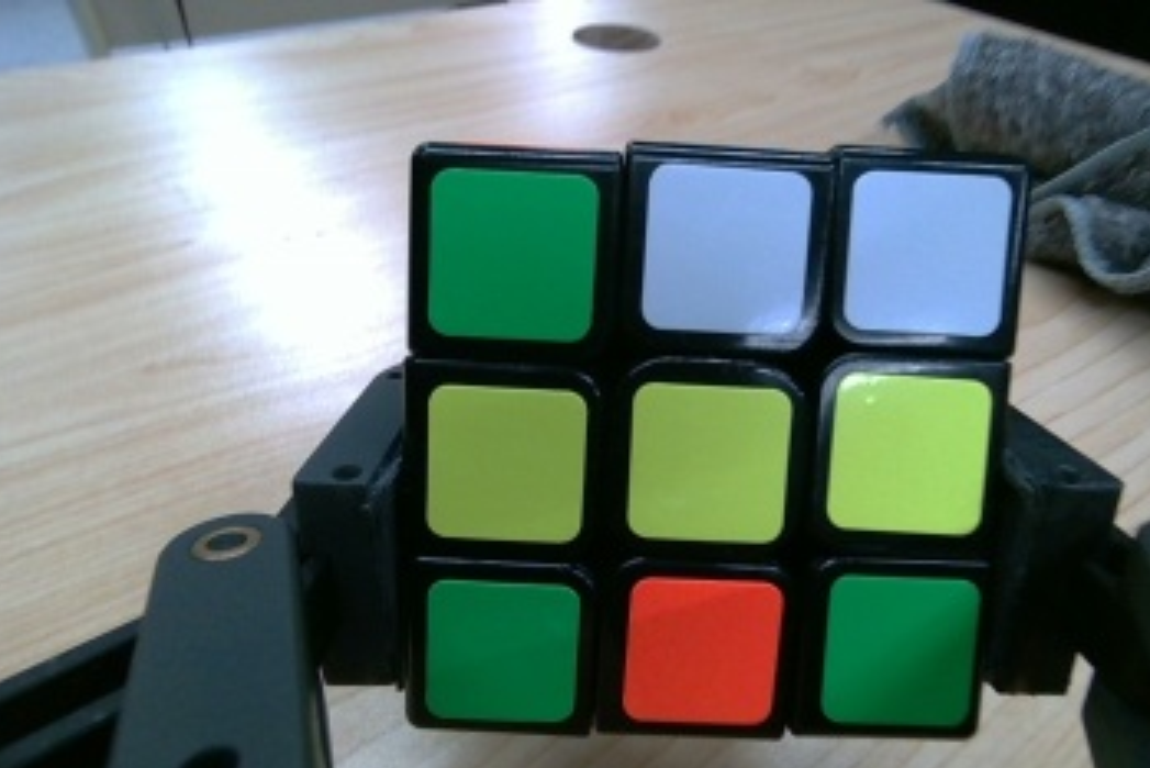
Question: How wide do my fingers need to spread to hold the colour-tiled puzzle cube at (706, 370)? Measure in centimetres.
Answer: 6.0 centimetres

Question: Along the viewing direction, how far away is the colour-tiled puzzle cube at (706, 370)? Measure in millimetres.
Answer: 73 millimetres

